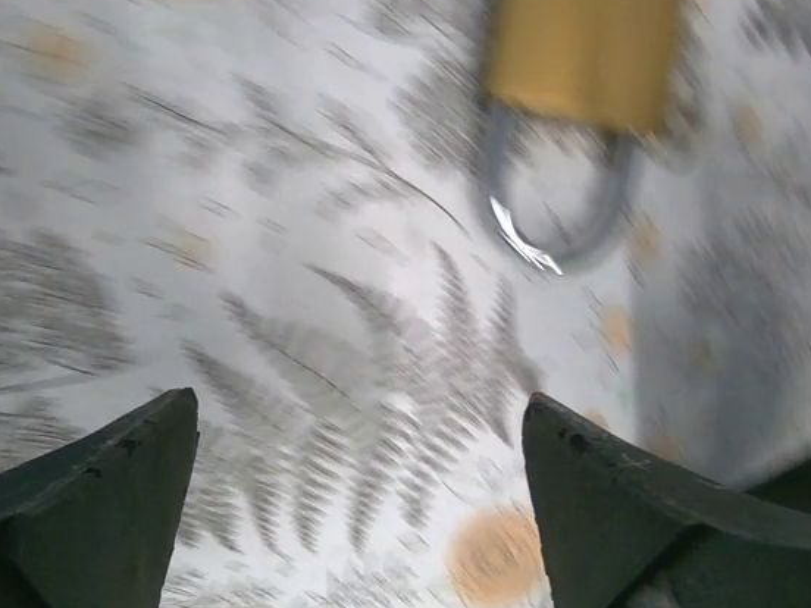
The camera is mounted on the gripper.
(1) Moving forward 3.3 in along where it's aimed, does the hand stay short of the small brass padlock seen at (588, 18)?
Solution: Yes.
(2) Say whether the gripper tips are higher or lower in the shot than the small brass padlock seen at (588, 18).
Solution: Lower.
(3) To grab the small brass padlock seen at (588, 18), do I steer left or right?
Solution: Right.
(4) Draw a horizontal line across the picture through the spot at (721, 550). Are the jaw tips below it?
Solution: No.
